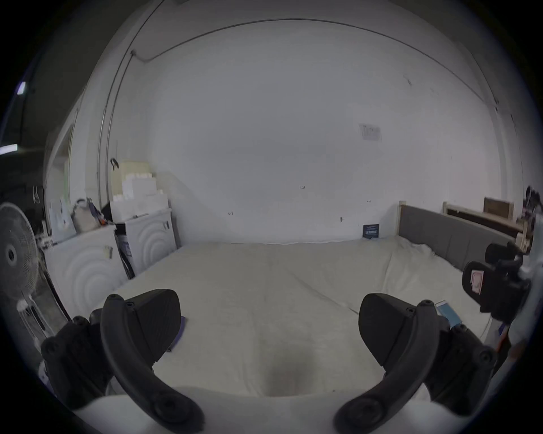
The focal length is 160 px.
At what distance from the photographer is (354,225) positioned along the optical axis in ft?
4.350

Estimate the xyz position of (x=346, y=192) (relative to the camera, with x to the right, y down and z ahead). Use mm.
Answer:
(650, -220, 1284)

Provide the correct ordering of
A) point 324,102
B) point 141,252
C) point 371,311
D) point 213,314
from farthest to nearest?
1. point 324,102
2. point 141,252
3. point 213,314
4. point 371,311

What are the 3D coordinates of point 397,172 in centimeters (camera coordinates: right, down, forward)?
(120.1, -42.9, 118.5)

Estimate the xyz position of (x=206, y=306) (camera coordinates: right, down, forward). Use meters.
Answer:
(-0.278, 0.382, 0.583)

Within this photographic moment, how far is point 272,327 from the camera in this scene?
482mm

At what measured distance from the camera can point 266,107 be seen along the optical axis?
3.981 ft

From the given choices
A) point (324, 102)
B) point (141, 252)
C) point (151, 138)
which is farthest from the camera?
point (151, 138)

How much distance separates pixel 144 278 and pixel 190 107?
1615 mm

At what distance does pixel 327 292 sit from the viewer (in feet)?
2.119

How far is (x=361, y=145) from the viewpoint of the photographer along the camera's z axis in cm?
118.8

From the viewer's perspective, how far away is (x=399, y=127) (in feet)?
3.562

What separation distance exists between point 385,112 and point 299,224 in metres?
1.427

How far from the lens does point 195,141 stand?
1341mm

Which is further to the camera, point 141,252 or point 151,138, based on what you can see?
point 151,138

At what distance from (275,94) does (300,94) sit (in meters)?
0.230

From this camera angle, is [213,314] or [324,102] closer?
[213,314]

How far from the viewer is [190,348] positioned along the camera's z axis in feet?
1.202

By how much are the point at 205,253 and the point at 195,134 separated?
113.5 centimetres

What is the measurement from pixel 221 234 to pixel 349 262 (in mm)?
1120

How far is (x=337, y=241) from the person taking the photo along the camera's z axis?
1362mm

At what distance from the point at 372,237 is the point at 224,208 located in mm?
1417

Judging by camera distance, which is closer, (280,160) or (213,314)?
(213,314)
